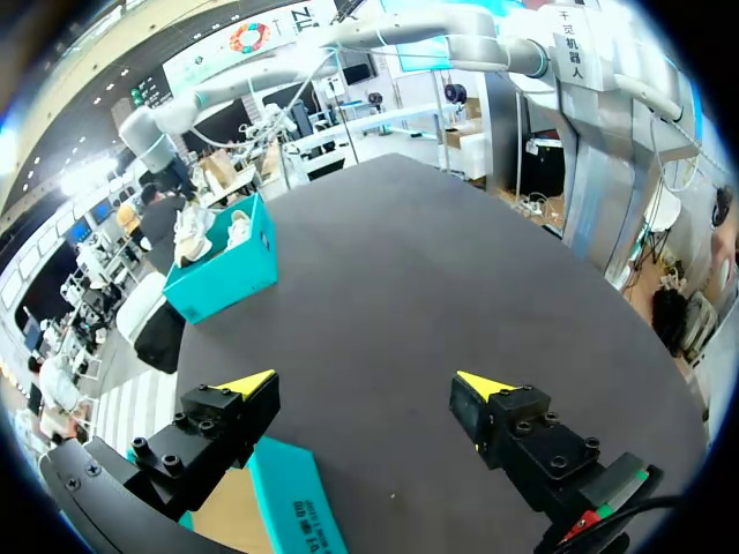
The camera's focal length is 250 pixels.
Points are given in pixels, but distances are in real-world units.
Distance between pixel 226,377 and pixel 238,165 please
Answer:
about 4046 mm
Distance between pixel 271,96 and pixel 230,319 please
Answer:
about 6553 mm
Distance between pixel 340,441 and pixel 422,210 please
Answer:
about 588 mm
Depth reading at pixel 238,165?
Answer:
about 3308 mm
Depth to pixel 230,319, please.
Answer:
about 532 mm
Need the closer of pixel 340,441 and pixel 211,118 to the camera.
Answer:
pixel 340,441
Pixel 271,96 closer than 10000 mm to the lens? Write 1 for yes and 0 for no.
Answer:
1
